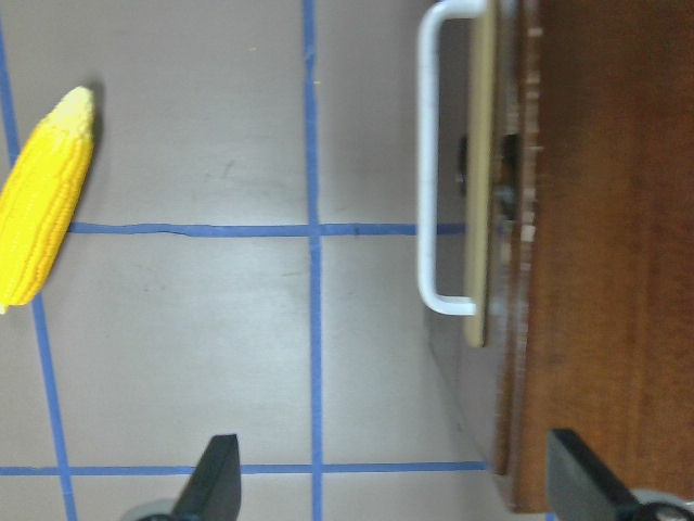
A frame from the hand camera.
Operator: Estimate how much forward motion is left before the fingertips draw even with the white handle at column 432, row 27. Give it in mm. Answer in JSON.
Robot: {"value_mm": 146}
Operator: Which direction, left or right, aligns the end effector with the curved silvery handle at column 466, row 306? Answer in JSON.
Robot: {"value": "right"}
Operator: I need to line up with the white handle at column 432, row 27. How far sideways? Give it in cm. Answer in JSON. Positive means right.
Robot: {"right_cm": 3.3}
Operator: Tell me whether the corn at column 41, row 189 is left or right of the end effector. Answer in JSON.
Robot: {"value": "left"}
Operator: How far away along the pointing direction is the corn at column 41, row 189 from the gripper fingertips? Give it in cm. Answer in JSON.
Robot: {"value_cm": 23.1}
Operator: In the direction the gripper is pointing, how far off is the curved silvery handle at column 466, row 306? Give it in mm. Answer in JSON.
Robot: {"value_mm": 127}
